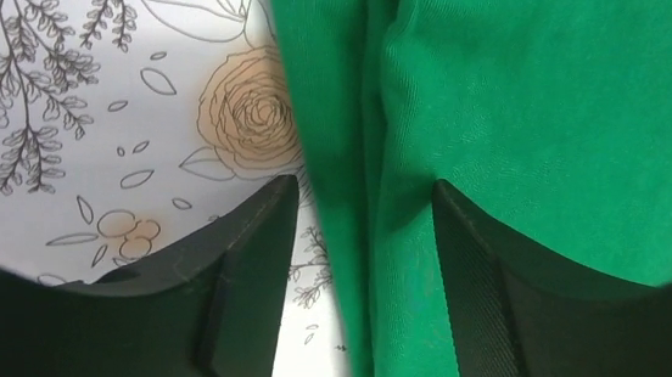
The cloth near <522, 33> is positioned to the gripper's right.
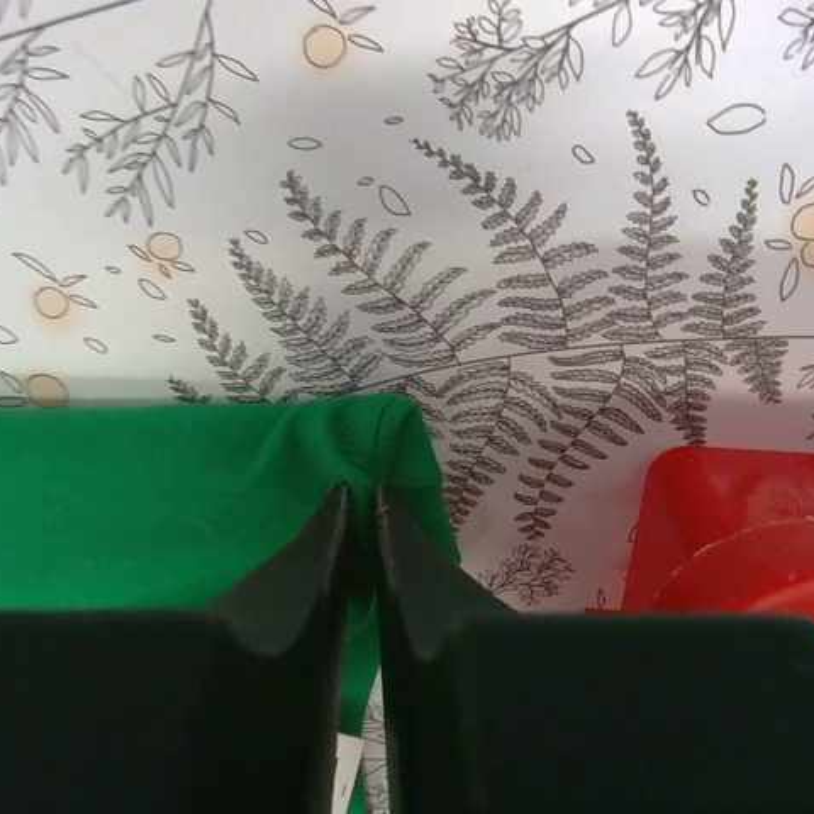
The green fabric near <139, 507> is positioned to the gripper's left.
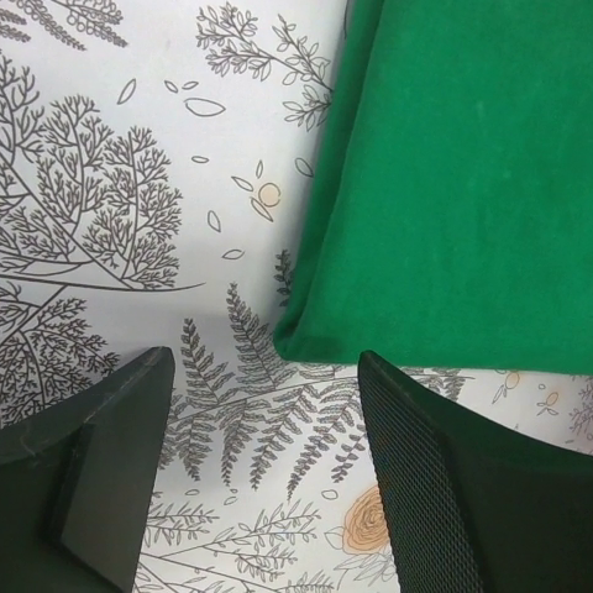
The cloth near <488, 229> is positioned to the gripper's right.
